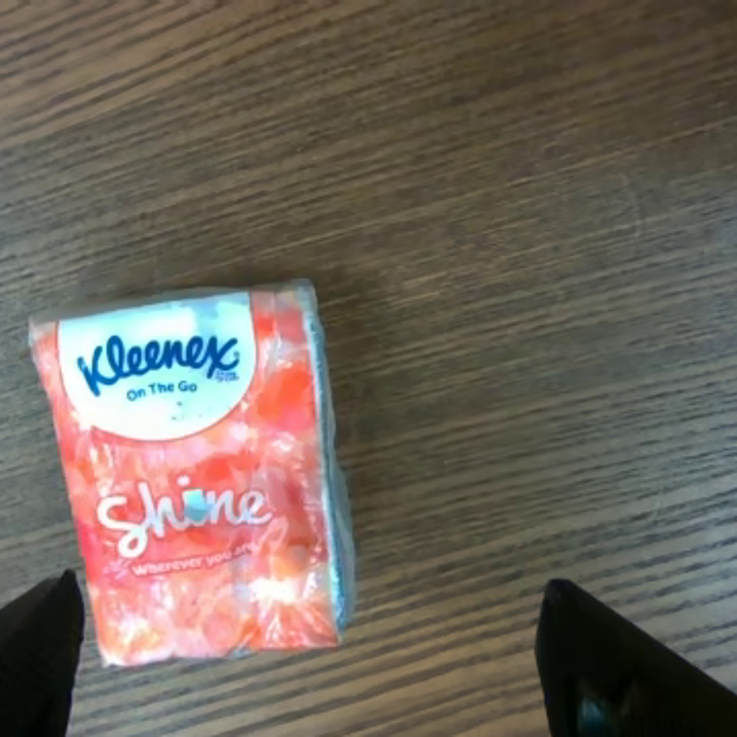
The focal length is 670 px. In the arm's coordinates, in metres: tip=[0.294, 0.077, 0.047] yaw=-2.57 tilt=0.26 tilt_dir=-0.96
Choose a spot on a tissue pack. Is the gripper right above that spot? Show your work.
Tissue pack: pixel (197, 482)
Spot straight below the gripper: (310, 516)
Error right in the picture: about -0.022 m
Error up in the picture: about 0.007 m
Picture right, in the arm's axes = (cos(yaw), sin(yaw)) = (cos(-2.57), sin(-2.57)) = (-0.841, -0.541)
Picture up, in the arm's axes = (-sin(yaw), cos(yaw)) = (0.541, -0.841)
Move = error right * picture right + error up * picture up = -0.022 * (-0.841, -0.541) + 0.007 * (0.541, -0.841) = (0.022, 0.006) m
New position = tip + move = (0.294, 0.077) + (0.022, 0.006) = (0.316, 0.083) m
Distance to move = sqrt(0.022^2 + 0.006^2) = 0.023 m
Lined up (within 0.02 m)? 0.023 >= 0.02, so no
